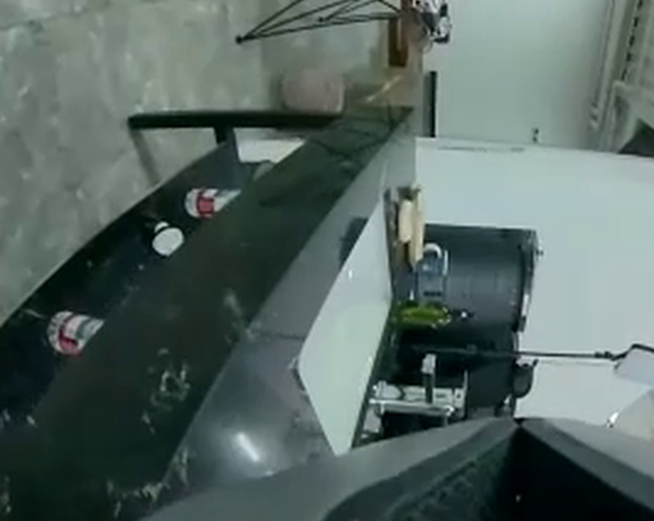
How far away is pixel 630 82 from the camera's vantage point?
10.441 ft

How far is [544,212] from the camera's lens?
51.37 inches

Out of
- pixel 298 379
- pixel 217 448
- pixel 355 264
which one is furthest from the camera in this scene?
pixel 355 264

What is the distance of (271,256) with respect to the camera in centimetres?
40.1

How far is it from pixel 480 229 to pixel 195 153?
131.2cm

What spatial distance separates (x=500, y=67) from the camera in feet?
13.45

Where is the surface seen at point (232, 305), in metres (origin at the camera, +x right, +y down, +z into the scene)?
(-0.082, 0.039, 0.349)

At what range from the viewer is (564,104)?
3.97 meters

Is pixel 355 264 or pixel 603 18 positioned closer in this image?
pixel 355 264

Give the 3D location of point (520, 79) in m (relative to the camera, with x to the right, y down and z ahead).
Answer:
(2.307, -2.419, 4.069)

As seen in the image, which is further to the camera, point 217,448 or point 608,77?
point 608,77

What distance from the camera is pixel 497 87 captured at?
4.25 m

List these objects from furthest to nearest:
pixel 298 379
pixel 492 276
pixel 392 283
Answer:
1. pixel 492 276
2. pixel 392 283
3. pixel 298 379

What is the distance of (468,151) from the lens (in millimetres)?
1459

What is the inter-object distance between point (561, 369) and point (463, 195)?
219.3cm

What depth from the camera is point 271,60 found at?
1.84 metres

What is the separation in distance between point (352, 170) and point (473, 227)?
140.3 cm

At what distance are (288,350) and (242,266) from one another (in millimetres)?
93

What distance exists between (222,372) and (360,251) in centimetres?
35.6

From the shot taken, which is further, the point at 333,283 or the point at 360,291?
the point at 360,291

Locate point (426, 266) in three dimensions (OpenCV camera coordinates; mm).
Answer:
(280, 20, 1067)

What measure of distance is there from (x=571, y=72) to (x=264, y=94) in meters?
4.13

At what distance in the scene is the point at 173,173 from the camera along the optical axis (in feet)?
4.60
